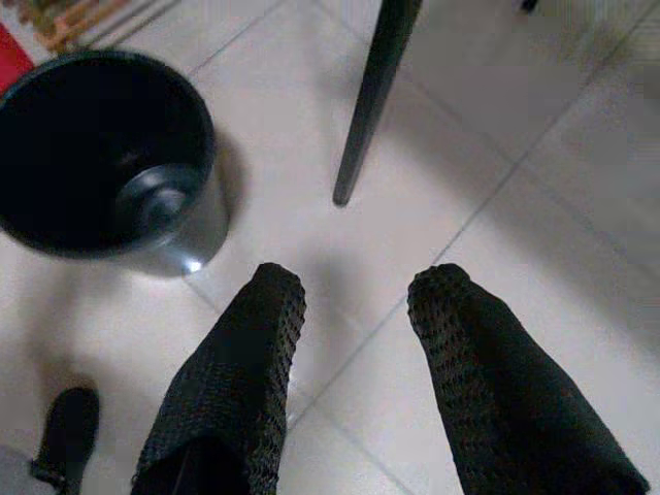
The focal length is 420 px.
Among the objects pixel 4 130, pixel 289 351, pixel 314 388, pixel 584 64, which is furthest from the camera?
pixel 584 64

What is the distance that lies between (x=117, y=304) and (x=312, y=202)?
341 millimetres

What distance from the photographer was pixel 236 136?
0.700 metres

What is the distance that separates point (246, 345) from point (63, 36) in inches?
31.53

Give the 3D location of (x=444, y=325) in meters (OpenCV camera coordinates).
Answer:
(0.022, 0.016, 0.081)

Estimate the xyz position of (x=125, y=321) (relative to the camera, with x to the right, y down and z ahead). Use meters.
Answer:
(-0.310, 0.117, 0.629)

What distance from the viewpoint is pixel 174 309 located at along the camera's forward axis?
63.7 cm

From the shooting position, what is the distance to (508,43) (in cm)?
81.5

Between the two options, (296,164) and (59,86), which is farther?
(296,164)

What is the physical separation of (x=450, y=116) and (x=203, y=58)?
1.474 ft

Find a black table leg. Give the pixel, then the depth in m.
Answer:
[370, 98], 0.422 m

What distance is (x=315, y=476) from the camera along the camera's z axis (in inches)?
23.55

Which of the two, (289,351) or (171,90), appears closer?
(289,351)

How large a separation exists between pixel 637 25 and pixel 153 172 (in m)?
0.997

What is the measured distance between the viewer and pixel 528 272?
689 mm

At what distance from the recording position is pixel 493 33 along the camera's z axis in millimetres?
815

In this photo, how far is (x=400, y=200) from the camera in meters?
0.693

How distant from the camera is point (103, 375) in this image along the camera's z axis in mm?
612
